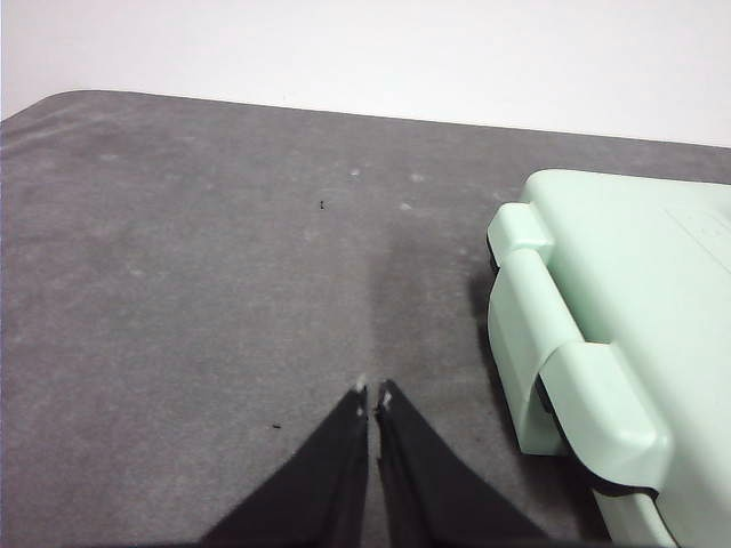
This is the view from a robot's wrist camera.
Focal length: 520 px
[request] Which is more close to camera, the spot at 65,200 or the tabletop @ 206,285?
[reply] the tabletop @ 206,285
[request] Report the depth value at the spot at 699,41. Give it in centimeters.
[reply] 65.5 cm
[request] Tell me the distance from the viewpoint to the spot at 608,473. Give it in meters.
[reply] 0.174 m
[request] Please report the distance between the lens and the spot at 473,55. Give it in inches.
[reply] 25.9 in
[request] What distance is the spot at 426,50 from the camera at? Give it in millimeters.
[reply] 652 mm
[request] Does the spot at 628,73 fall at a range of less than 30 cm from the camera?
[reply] no
